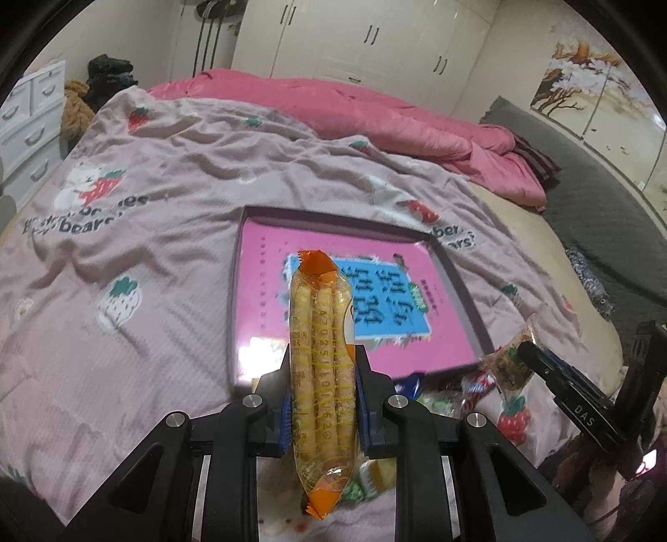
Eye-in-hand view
what is distance of the spot at (197, 410) to the camera
Reply in plain English.
=> The depth is 16.8 cm.
Given 46 cm, is the shallow box located at (467, 309) nearer the camera than that? (yes/no)
=> yes
What is the true 3D distance from the rumpled pink quilt located at (375, 113) to the blanket located at (125, 209)? Reply in plain English.
=> It's about 75.6 cm.
Give the depth of the blanket located at (125, 209) relative to the camera. Reply in plain English.
=> Roughly 24.5 cm.
